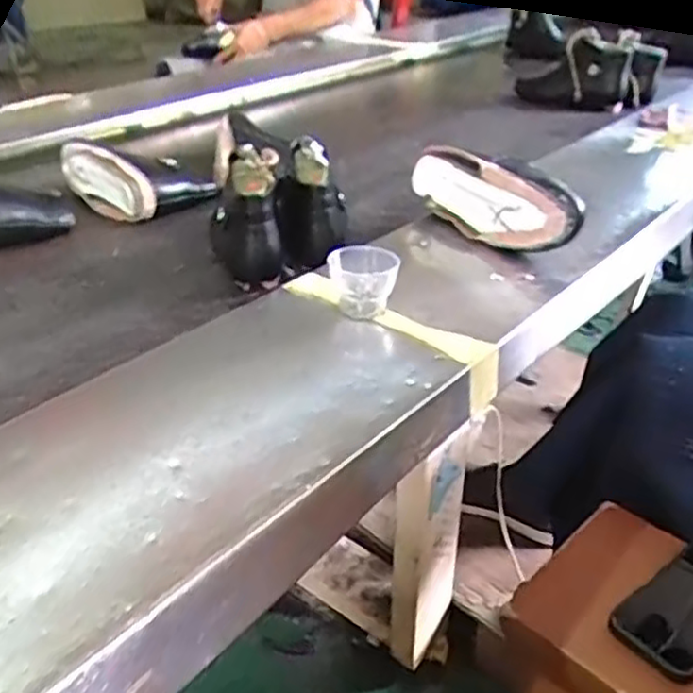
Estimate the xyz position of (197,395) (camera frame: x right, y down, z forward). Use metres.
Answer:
(-0.115, 0.038, 0.562)

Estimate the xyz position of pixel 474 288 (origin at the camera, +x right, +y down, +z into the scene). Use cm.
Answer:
(13.9, -6.3, 79.0)

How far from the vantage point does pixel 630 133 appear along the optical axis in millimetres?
1061

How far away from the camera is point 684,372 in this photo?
74.5 cm

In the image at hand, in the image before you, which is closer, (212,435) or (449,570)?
(212,435)

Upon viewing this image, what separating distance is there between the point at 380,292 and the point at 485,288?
15.9cm

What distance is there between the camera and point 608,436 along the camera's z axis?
78.9 centimetres

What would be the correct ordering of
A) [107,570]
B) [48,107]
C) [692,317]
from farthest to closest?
1. [48,107]
2. [692,317]
3. [107,570]

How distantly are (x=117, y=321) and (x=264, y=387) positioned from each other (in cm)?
24.9

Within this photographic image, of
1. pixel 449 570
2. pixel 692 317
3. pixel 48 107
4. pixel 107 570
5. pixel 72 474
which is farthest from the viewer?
pixel 48 107

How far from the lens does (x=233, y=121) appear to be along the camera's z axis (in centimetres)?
110.7

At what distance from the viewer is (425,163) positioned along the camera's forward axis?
34.09 inches

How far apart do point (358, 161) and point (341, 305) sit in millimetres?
502

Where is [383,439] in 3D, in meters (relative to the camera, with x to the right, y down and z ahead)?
(0.027, 0.067, 0.522)

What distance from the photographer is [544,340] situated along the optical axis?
668 millimetres

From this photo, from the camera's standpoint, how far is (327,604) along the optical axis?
113.2cm

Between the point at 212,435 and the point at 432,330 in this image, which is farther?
the point at 432,330

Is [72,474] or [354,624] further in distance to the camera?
[354,624]

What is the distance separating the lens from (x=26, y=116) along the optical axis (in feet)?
5.074

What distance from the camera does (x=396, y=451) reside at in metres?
0.539

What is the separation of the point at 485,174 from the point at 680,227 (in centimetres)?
23.6

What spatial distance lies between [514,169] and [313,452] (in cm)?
42.4

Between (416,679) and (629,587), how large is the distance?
507 millimetres
